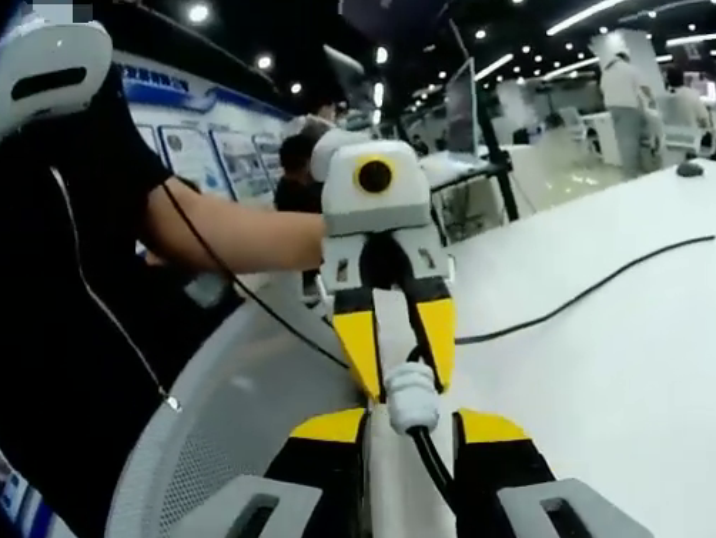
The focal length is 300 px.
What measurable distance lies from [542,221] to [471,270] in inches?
8.95

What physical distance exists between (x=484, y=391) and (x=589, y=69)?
6301 millimetres

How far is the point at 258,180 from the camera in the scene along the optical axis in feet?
10.90

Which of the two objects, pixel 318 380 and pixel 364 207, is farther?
pixel 318 380

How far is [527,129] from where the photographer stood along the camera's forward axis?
4.59m

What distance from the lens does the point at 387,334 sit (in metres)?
0.44

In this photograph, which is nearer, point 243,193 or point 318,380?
point 318,380

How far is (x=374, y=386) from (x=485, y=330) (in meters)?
0.27

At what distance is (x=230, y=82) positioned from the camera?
119.39 inches

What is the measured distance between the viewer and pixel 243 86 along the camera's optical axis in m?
3.28

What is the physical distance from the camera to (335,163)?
0.20 metres

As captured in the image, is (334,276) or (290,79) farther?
(290,79)

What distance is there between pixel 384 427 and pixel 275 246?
0.23 metres

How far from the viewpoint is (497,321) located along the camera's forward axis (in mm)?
355

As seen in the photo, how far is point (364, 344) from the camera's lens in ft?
0.46

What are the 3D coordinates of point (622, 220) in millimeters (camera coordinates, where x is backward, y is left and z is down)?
(-404, -495, -93)

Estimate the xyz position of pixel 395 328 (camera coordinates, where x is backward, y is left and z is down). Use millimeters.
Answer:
(-449, -56, 91)
